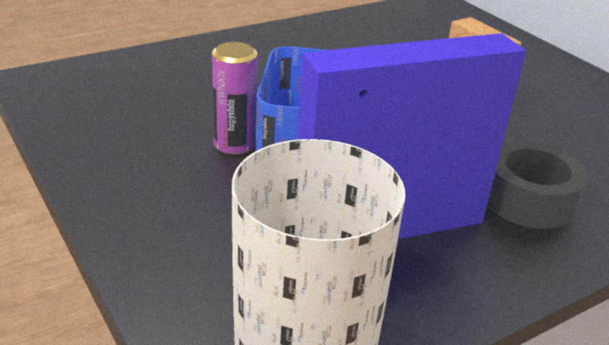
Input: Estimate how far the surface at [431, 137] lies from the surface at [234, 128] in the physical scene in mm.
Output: 266 mm.
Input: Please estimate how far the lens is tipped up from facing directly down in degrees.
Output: 56 degrees.
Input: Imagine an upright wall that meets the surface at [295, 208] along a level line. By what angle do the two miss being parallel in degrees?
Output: 1 degree.
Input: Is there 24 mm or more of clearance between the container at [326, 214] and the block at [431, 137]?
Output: Yep.
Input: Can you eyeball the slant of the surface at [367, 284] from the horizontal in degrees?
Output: 89 degrees.
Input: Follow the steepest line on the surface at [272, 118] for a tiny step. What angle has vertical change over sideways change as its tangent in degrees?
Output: 90 degrees.
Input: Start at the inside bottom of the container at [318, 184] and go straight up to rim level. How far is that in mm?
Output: 171 mm.
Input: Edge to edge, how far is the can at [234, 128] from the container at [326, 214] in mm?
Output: 246 mm.
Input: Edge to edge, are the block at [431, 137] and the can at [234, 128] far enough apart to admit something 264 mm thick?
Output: Nope.
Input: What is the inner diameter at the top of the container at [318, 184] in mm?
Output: 131 mm.
